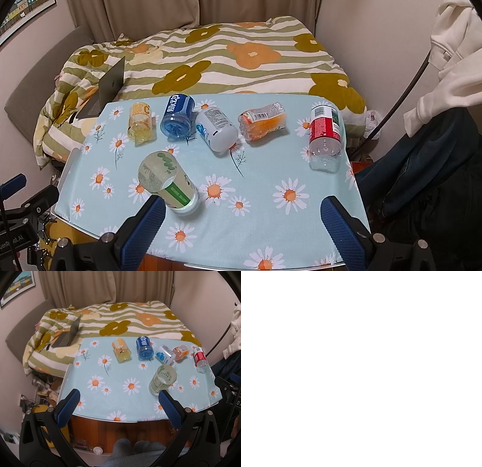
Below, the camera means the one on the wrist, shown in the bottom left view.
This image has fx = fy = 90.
Operator: Determine the distance from the spot at pixel x=171, y=380 to the orange cup at x=180, y=351.
A: 5.2 inches
B: 3.7 inches
C: 10.4 inches
D: 7.3 inches
Robot: D
Operator: Need depth of the orange cup at x=180, y=351 from the camera.
A: 8.4 inches
B: 32.8 inches
C: 13.2 inches
D: 20.8 inches
Robot: C
Operator: What is the depth value of the blue cup at x=144, y=347?
A: 59.8 inches
B: 13.7 inches
C: 28.6 inches
D: 125.0 inches
Robot: B
Operator: From the camera, how far is the small table at x=105, y=419?
A: 6.0 inches
B: 10.1 inches
C: 3.6 inches
D: 2.1 inches
Robot: B
Operator: In this image, which is closer: the white cup at x=165, y=354 or the floral quilt at x=120, y=316?
A: the floral quilt
B: the white cup
Robot: B
Operator: camera to the yellow cup at x=121, y=350 distance pls
A: 13.7 inches
B: 9.0 inches
Robot: A
Operator: Between the spot at pixel x=171, y=380 and the spot at pixel x=118, y=315, which is at greater depth?
A: the spot at pixel x=171, y=380
B: the spot at pixel x=118, y=315
Robot: B
